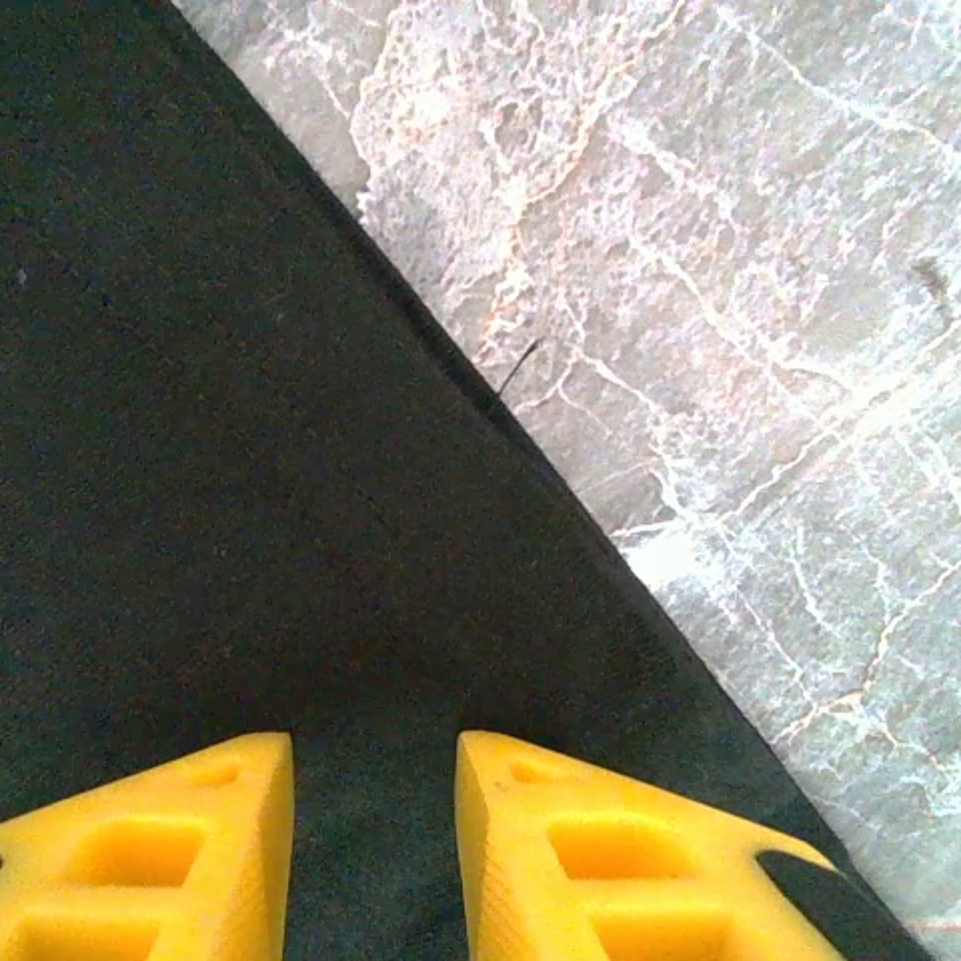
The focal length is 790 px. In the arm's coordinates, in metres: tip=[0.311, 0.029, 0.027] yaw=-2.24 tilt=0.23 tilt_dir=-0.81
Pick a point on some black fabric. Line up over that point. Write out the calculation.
Black fabric: pixel (119, 471)
Going straight down, the gripper lands at: (375, 730)
Error right in the image ~ -0.031 m
Error up in the image ~ 0.036 m
Image right, in the arm's axes = (cos(yaw), sin(yaw)) = (cos(-2.24), sin(-2.24)) = (-0.620, -0.784)
Image up, in the arm's axes = (-sin(yaw), cos(yaw)) = (0.784, -0.620)
Move = error right * image right + error up * image up = -0.031 * (-0.620, -0.784) + 0.036 * (0.784, -0.620) = (0.047, 0.002) m
Goal = tip + move = (0.311, 0.029) + (0.047, 0.002) = (0.358, 0.031) m
Length of the move = sqrt(0.047**2 + 0.002**2) = 0.047 m
Lined up already (within 0.02 m)? 0.047 >= 0.02, so no
